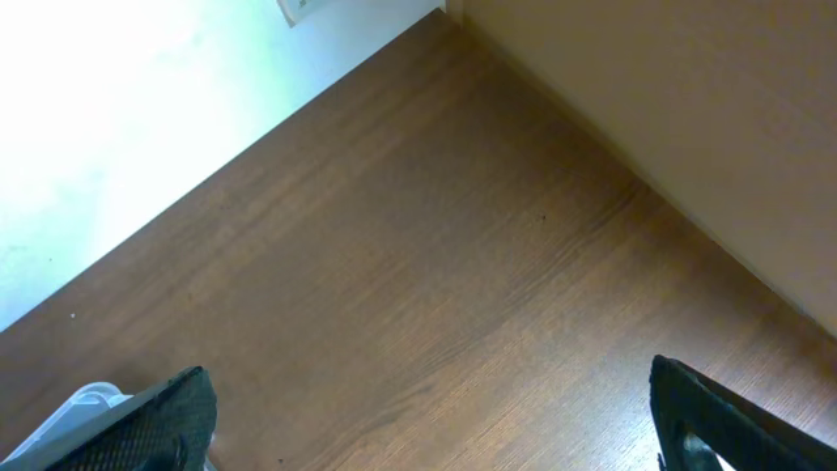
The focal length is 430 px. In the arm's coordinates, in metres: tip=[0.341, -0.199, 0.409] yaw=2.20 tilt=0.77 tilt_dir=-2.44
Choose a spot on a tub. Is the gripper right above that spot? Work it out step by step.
Tub: pixel (79, 406)
Spot straight below the gripper: (444, 385)
Offset right in the picture ≈ -0.331 m
Offset up in the picture ≈ -0.020 m
Picture right, in the arm's axes = (cos(yaw), sin(yaw)) = (cos(2.20), sin(2.20)) = (-0.589, 0.808)
Picture up, in the arm's axes = (-sin(yaw), cos(yaw)) = (-0.808, -0.589)
Move = offset right × picture right + offset up × picture up = -0.331 × (-0.589, 0.808) + (-0.020) × (-0.808, -0.589) = (0.211, -0.256) m
Target = tip + move = (0.341, -0.199) + (0.211, -0.256) = (0.552, -0.455) m
Length of the move = √(0.211² + (-0.256)²) = 0.332 m
Lined up (within 0.02 m)? 0.332 ≥ 0.02, so no
